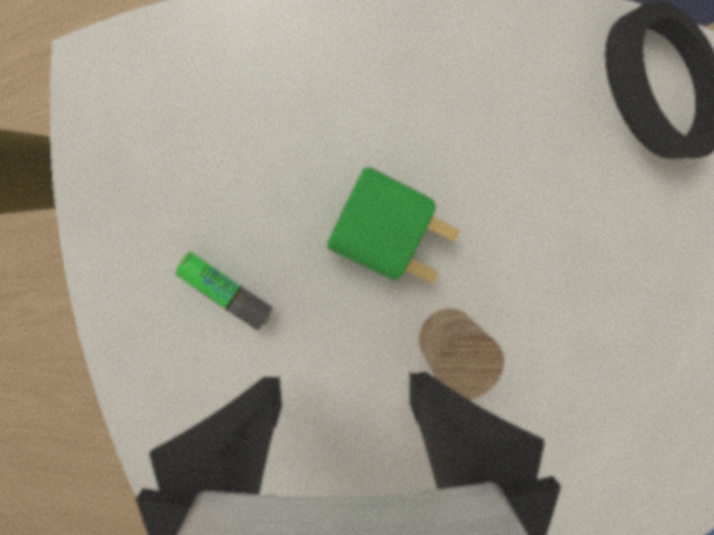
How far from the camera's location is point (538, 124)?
0.606ft

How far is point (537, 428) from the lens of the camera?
21.7 cm

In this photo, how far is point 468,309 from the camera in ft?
0.656

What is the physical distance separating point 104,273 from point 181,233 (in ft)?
0.177

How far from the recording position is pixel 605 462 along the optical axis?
0.228 m

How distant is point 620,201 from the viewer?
194 mm

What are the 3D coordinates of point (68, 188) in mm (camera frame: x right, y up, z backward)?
(-161, 45, -176)

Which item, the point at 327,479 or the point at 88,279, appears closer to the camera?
the point at 88,279

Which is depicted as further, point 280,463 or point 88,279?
point 280,463

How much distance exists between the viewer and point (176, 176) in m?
0.180

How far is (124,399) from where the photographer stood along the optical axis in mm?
200

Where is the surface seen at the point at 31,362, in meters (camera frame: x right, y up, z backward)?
(-0.973, -0.282, -0.873)

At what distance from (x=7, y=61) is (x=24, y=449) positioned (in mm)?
1272

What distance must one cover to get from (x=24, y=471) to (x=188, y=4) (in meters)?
1.635

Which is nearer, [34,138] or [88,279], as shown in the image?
[88,279]

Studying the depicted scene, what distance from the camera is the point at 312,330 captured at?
0.198 meters

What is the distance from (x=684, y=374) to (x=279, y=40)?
349mm
